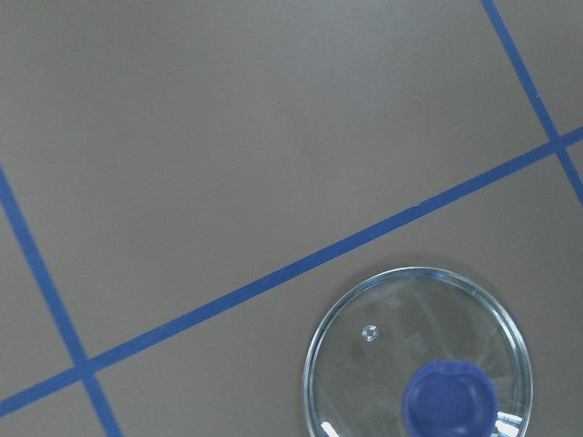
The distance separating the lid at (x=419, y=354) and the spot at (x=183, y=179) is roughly 222 mm.
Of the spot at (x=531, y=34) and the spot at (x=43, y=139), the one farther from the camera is the spot at (x=531, y=34).
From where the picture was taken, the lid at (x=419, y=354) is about 322 mm away.
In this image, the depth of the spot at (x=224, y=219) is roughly 314 mm.
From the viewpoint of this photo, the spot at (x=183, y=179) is 314 mm away.
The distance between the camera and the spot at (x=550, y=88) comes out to 354 mm.
